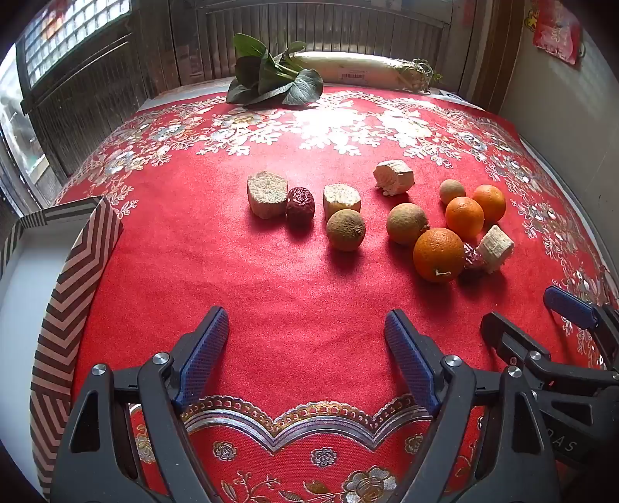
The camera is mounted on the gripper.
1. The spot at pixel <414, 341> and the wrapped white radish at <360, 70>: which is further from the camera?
the wrapped white radish at <360, 70>
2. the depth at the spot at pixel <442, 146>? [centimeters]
24.0 cm
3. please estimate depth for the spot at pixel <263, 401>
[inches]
3.7 in
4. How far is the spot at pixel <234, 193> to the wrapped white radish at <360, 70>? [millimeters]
363 mm
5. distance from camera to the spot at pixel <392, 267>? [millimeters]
140 mm
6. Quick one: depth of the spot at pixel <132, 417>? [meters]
0.079 m
